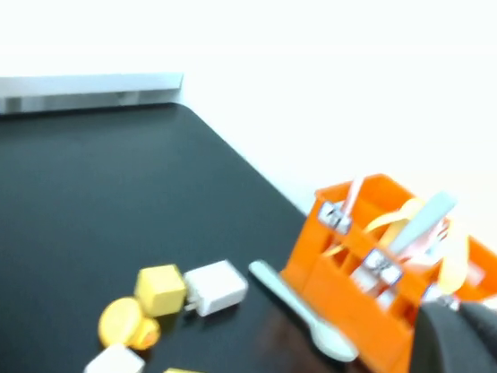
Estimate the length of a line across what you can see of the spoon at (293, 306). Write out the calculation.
True size ≈ 15.3 cm
Endpoints: (249, 266), (351, 360)
Size in pixels = sqrt((351 - 249)^2 + (360 - 266)^2) = 139 px
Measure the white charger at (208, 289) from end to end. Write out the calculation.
True size ≈ 6.5 cm
Endpoints: (187, 297), (244, 278)
Size in pixels = sqrt((244 - 187)^2 + (297 - 278)^2) = 60 px
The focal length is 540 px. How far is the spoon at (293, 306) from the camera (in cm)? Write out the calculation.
Depth = focal length * true size / size in pixels = 540 * 15.3 / 139 = 59.4 cm
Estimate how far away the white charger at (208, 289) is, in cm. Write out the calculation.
Depth = focal length * true size / size in pixels = 540 * 6.5 / 60 = 58.5 cm
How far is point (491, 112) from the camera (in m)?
0.611
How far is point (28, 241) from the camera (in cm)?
58.0
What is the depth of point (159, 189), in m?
0.723
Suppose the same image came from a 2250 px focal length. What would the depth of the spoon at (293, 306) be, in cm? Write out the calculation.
Depth = focal length * true size / size in pixels = 2250 * 15.3 / 139 = 247.7 cm
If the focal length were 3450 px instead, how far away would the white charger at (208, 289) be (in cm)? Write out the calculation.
Depth = focal length * true size / size in pixels = 3450 * 6.5 / 60 = 373.8 cm
